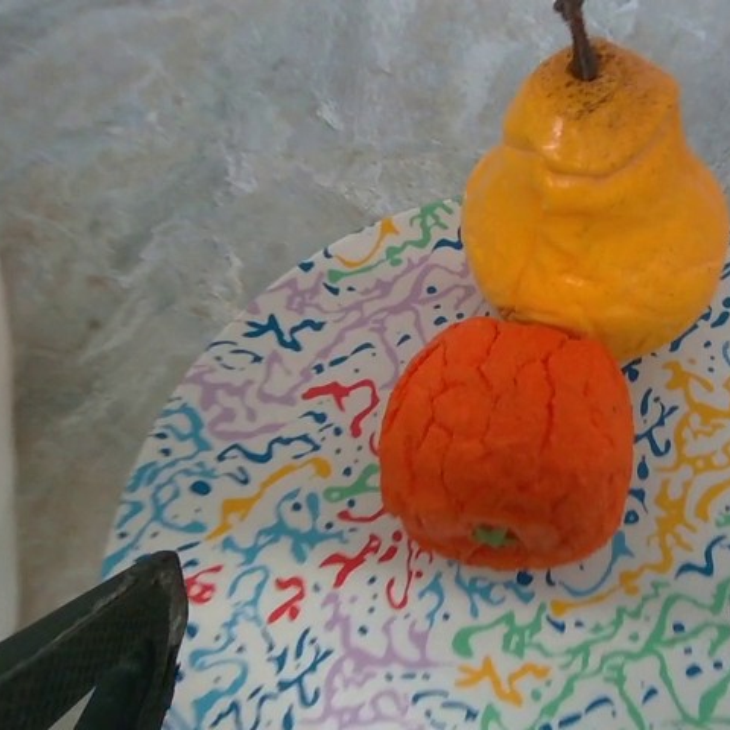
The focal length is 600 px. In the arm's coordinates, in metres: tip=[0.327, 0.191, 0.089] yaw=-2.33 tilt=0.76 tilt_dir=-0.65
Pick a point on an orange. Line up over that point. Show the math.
Orange: at (507, 441)
Going straight down, the gripper lands at: (479, 573)
Offset right in the picture ≈ 0.007 m
Offset up in the picture ≈ 0.026 m
Picture right, in the arm's axes = (cos(yaw), sin(yaw)) = (cos(-2.33), sin(-2.33)) = (-0.688, -0.725)
Picture up, in the arm's axes = (-sin(yaw), cos(yaw)) = (0.725, -0.688)
Move = offset right × picture right + offset up × picture up = 0.007 × (-0.688, -0.725) + 0.026 × (0.725, -0.688) = (0.014, -0.023) m
New position = tip + move = (0.327, 0.191) + (0.014, -0.023) = (0.341, 0.168) m
Length of the move = √(0.014² + (-0.023)²) = 0.027 m
Already lined up (within 0.02 m)? 0.027 ≥ 0.02, so no
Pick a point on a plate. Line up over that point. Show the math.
Plate: at (262, 504)
Going straight down, the gripper lands at: (479, 573)
Offset right in the picture ≈ -0.069 m
Offset up in the picture ≈ 0.019 m
Picture right, in the arm's axes = (cos(yaw), sin(yaw)) = (cos(-2.33), sin(-2.33)) = (-0.688, -0.725)
Picture up, in the arm's axes = (-sin(yaw), cos(yaw)) = (0.725, -0.688)
Move = offset right × picture right + offset up × picture up = -0.069 × (-0.688, -0.725) + 0.019 × (0.725, -0.688) = (0.061, 0.037) m
New position = tip + move = (0.327, 0.191) + (0.061, 0.037) = (0.388, 0.228) m
Length of the move = √(0.061² + 0.037²) = 0.071 m
Already lined up (within 0.02 m)? 0.071 ≥ 0.02, so no
